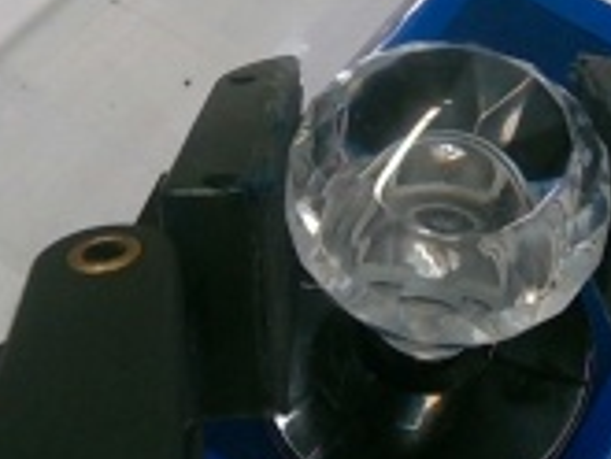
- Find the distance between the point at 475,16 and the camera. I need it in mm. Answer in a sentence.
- The point at 475,16 lies at roughly 172 mm from the camera.
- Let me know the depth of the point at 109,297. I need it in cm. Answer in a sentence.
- The range from the camera to the point at 109,297 is 7.3 cm.
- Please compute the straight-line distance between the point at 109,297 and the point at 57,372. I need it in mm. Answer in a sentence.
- The segment joining the point at 109,297 and the point at 57,372 has a length of 10 mm.
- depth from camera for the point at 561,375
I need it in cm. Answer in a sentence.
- Looking through the camera, the point at 561,375 is about 11.2 cm away.
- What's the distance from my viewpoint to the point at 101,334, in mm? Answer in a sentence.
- The distance from the camera to the point at 101,334 is 69 mm.
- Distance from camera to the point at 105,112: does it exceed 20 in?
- Nope.
